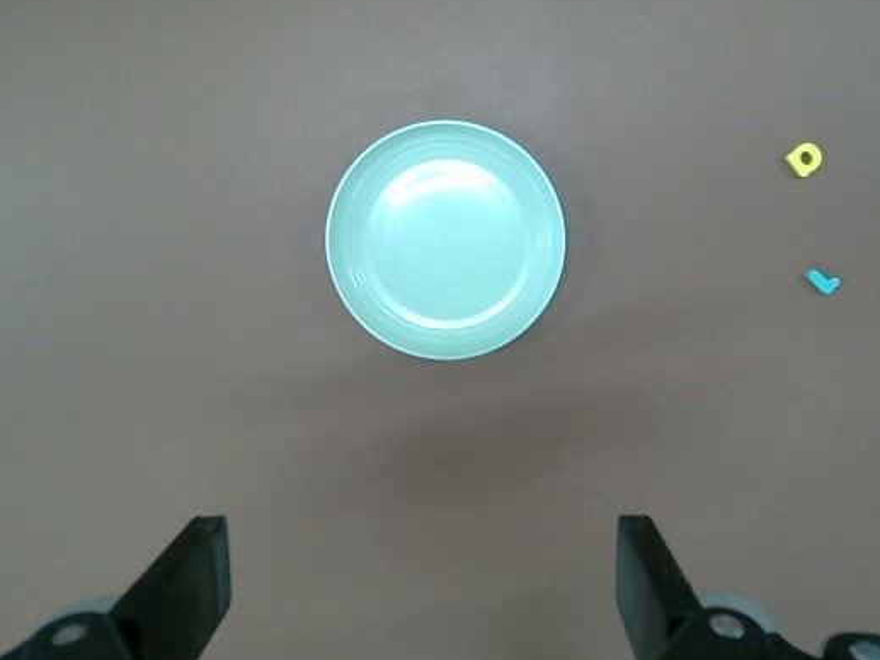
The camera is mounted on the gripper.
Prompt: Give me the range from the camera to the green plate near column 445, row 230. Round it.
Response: 56 cm

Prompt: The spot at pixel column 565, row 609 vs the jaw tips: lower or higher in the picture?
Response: lower

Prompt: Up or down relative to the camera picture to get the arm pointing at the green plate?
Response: up

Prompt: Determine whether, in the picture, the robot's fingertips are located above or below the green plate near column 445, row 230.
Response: below

